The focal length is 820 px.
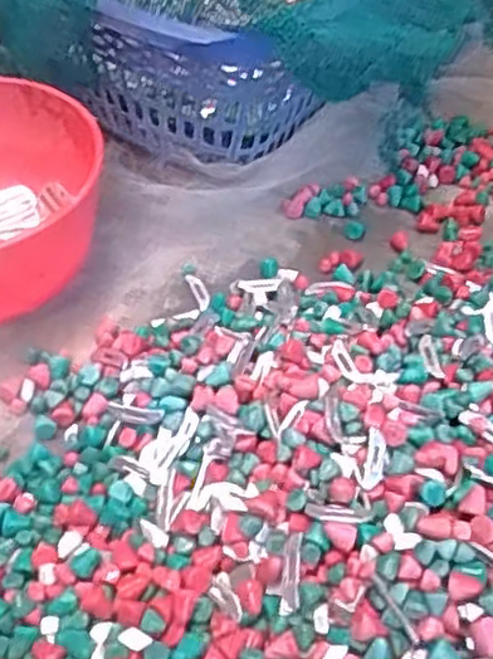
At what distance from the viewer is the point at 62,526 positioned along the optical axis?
45.9 cm

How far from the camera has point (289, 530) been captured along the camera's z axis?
440 millimetres

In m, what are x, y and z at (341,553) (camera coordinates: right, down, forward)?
(0.048, 0.113, 0.425)

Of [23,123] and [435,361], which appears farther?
[23,123]

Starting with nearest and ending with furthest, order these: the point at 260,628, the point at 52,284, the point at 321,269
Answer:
the point at 260,628, the point at 52,284, the point at 321,269

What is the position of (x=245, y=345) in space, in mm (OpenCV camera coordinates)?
(-1, 10, 531)

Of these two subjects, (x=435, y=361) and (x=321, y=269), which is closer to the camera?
(x=435, y=361)

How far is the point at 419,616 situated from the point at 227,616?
0.315ft

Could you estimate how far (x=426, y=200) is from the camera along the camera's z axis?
2.155 feet

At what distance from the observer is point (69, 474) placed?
0.489m

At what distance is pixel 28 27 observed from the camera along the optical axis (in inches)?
23.64

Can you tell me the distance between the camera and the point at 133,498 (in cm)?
47.2

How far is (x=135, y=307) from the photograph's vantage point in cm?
57.6

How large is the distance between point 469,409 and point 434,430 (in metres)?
0.034

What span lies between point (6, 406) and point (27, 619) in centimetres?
14.0

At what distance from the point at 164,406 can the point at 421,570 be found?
0.179 metres

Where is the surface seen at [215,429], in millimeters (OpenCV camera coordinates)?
(-18, 57, 479)

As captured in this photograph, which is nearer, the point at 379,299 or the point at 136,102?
the point at 379,299

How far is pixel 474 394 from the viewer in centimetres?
49.6

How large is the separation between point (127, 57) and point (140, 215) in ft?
0.393

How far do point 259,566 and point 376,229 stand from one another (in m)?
0.300

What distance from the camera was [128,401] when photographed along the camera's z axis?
0.509m

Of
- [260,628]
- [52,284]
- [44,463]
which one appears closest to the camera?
[260,628]
